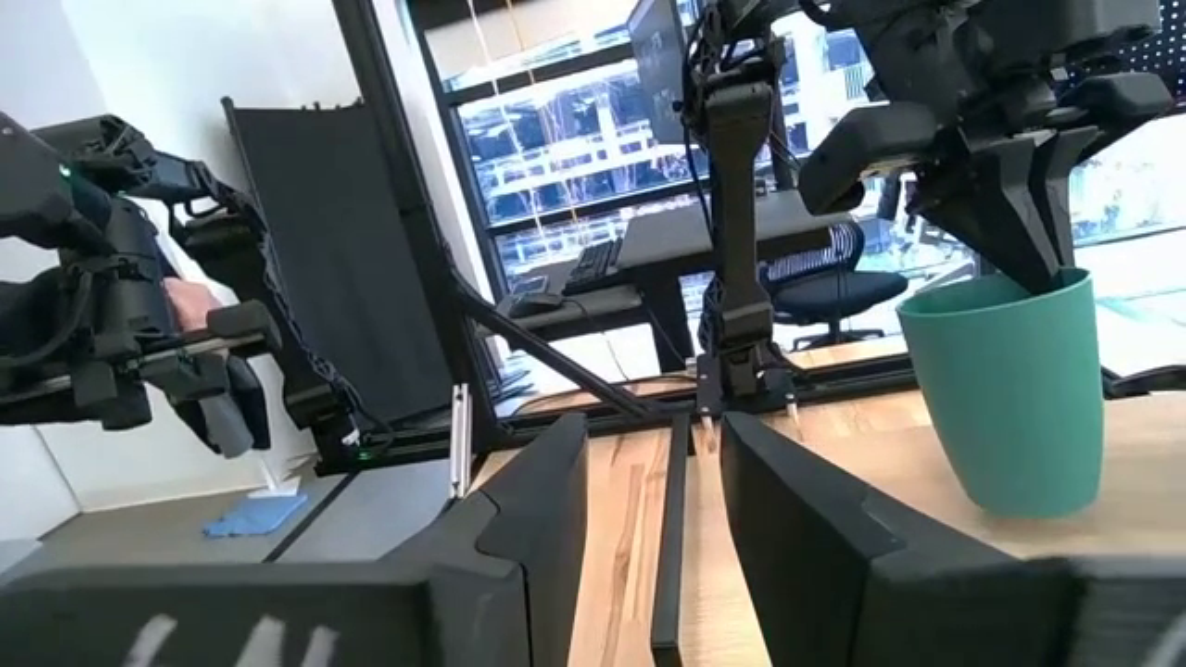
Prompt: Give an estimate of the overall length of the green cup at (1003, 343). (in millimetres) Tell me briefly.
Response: Measured end to end, the green cup at (1003, 343) is approximately 116 mm.

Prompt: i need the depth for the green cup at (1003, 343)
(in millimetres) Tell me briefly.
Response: The green cup at (1003, 343) has a depth from the camera of 245 mm.

